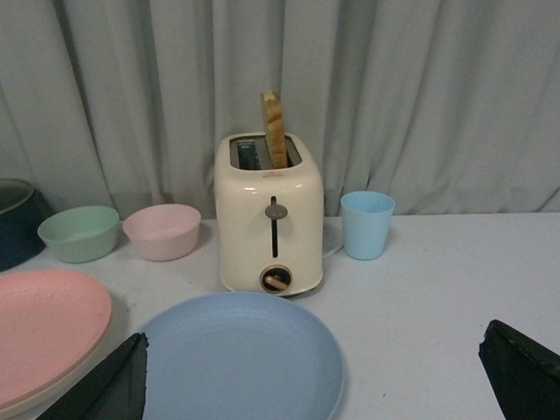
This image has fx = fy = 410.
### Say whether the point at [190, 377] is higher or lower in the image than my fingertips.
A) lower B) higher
A)

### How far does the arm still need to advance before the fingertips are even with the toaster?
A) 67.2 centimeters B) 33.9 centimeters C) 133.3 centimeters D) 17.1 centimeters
B)

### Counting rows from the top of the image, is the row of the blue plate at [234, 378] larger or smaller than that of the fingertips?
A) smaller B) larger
B)

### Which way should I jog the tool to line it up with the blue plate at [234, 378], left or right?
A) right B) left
B)

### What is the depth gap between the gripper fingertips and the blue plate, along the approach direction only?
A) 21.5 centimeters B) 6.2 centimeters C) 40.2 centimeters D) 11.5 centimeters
A)

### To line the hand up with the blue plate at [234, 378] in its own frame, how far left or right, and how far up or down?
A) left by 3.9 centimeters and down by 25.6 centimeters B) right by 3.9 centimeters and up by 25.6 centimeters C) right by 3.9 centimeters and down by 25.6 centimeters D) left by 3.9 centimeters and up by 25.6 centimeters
A)

